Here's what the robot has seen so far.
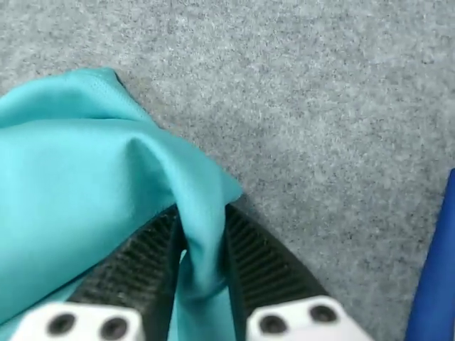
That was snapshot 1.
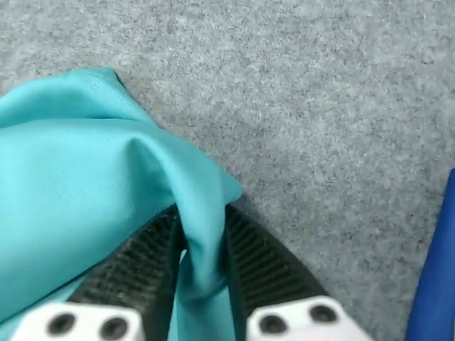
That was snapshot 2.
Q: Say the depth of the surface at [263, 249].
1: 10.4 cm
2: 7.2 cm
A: 1: 10.4 cm
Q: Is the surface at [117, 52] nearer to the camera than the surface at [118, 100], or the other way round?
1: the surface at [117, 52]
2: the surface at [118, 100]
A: 2: the surface at [118, 100]
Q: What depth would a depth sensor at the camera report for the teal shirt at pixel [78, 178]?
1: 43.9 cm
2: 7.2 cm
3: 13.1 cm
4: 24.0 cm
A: 3: 13.1 cm
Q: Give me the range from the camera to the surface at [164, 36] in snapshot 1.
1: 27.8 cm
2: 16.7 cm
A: 2: 16.7 cm
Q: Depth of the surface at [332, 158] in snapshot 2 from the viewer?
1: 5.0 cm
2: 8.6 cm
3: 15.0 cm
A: 3: 15.0 cm
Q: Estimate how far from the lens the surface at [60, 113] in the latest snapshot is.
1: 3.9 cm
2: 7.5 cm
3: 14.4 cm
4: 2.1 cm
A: 3: 14.4 cm
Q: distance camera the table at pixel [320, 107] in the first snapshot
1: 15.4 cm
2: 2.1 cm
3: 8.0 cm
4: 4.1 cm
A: 1: 15.4 cm
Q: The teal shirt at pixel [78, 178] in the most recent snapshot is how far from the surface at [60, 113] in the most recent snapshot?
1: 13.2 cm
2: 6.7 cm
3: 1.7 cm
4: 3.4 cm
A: 4: 3.4 cm
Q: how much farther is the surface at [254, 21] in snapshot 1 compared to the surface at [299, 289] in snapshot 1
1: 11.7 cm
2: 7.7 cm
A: 2: 7.7 cm
